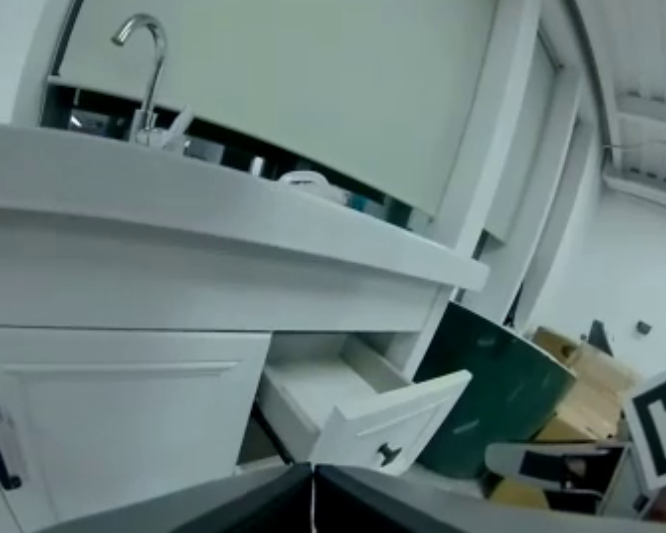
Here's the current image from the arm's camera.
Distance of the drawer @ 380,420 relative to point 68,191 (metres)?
0.325 m
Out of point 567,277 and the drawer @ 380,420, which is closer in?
The drawer @ 380,420
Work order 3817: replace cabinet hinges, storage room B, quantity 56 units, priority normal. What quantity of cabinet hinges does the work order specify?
The work order specifies 56 units.
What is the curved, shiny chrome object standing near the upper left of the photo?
A faucet
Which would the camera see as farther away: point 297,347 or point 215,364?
Point 297,347
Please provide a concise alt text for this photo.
A tilted view of a white kitchen counter with an open drawer beneath it and a dark green cylindrical container beside it.
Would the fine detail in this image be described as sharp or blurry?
Blurry
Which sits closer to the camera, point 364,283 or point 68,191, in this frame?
Point 68,191
